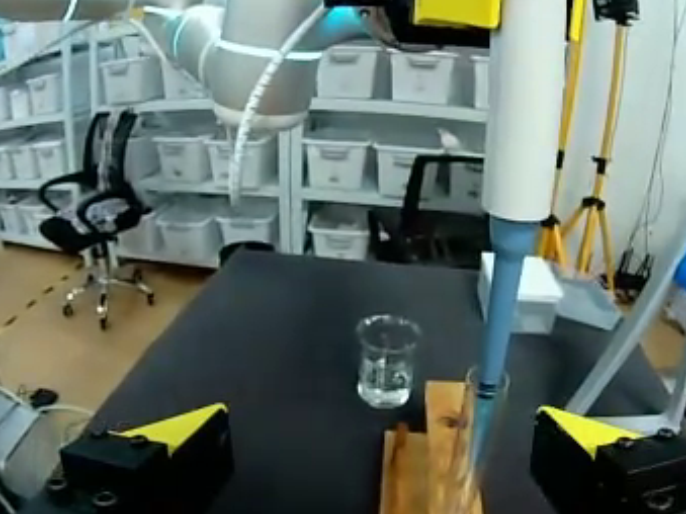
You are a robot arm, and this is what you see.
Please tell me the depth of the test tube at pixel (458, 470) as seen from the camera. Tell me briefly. About 206 millimetres.
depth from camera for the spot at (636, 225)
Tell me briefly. Estimated at 2162 millimetres.
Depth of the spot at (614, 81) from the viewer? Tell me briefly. Roughly 1546 millimetres from the viewpoint.
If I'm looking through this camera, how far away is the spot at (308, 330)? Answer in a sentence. Its depth is about 571 millimetres.
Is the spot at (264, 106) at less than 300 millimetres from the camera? Nope.
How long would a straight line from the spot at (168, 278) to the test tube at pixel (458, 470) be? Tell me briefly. Close to 2300 millimetres.
